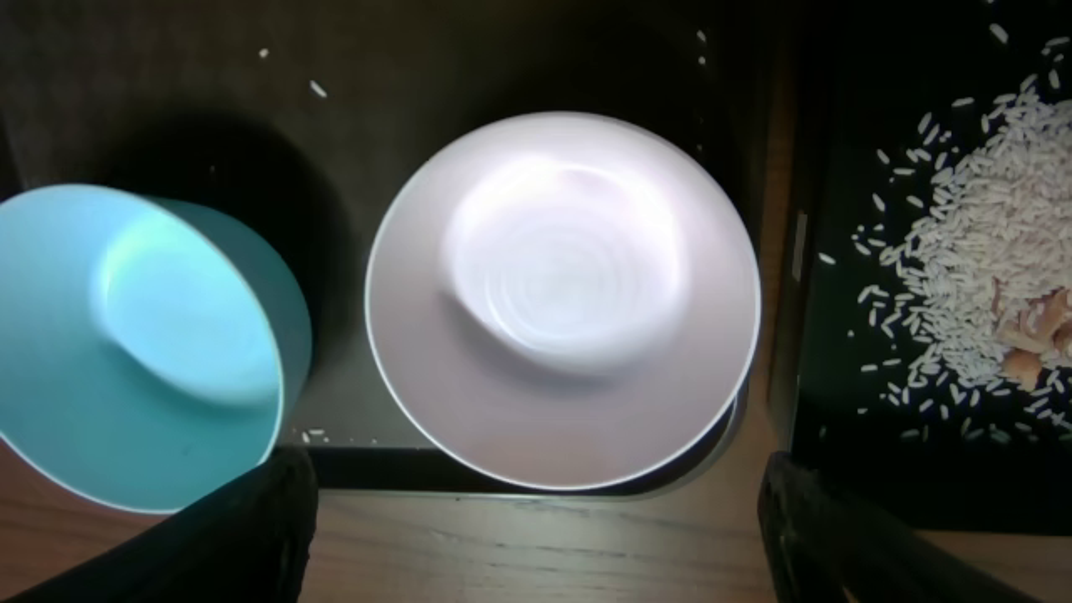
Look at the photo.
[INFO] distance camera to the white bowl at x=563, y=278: 20.7 cm
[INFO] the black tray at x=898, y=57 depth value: 17.8 cm
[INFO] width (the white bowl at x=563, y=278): 11.7 cm
